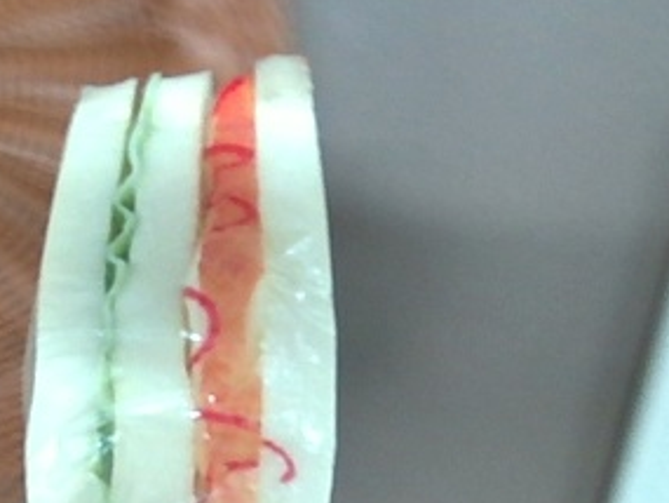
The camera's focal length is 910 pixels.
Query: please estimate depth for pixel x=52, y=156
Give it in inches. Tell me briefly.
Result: 12.2 inches.
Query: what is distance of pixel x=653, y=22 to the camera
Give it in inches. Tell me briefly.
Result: The depth is 12.7 inches.
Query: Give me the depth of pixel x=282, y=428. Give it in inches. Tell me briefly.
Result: Its depth is about 5.0 inches.
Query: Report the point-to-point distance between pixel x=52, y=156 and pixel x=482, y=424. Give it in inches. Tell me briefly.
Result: roughly 7.4 inches
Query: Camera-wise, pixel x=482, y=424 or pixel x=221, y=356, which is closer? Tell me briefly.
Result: Should be pixel x=221, y=356.
